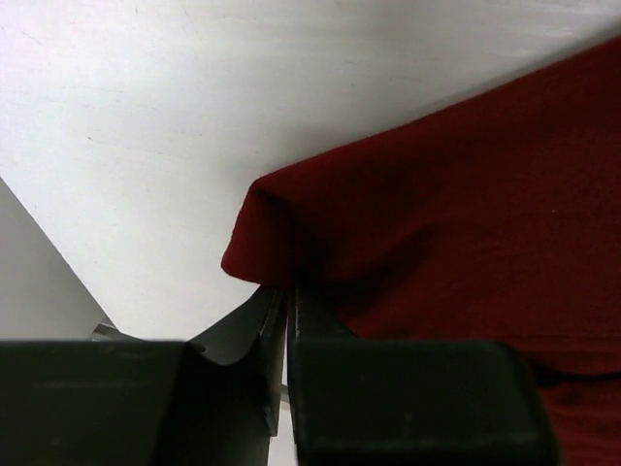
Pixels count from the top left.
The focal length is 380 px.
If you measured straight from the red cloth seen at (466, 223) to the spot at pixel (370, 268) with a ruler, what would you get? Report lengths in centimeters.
3.6
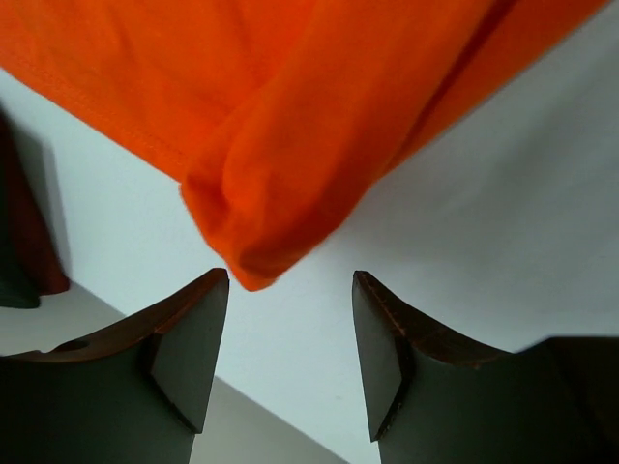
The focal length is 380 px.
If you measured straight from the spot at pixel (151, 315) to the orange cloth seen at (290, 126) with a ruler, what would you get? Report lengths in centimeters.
7.8
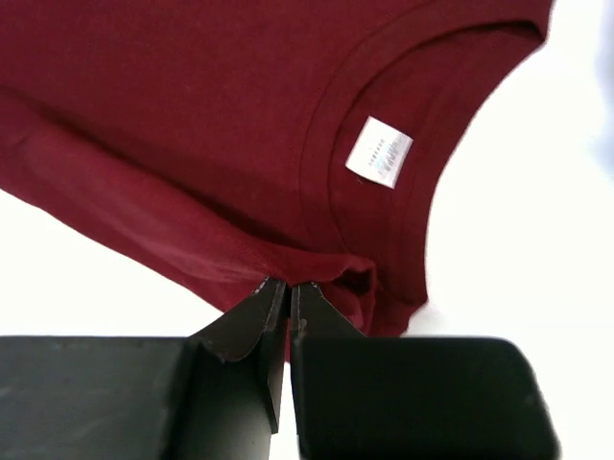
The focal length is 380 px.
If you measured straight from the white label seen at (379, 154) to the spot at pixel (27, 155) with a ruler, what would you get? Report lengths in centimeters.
21.5
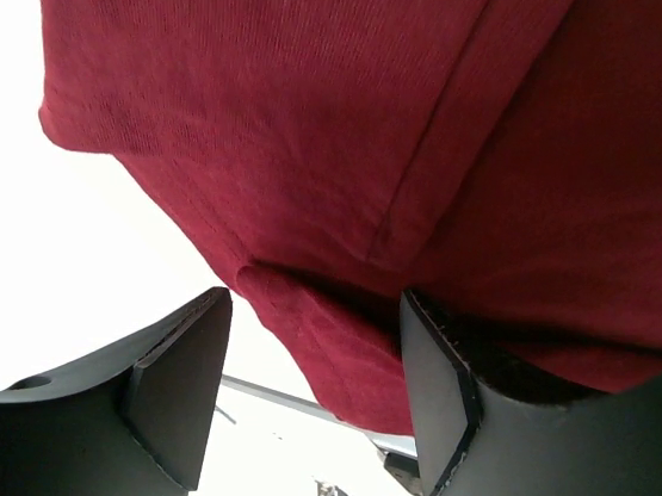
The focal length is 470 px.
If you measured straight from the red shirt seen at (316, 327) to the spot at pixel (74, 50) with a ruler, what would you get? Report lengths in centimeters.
11.7
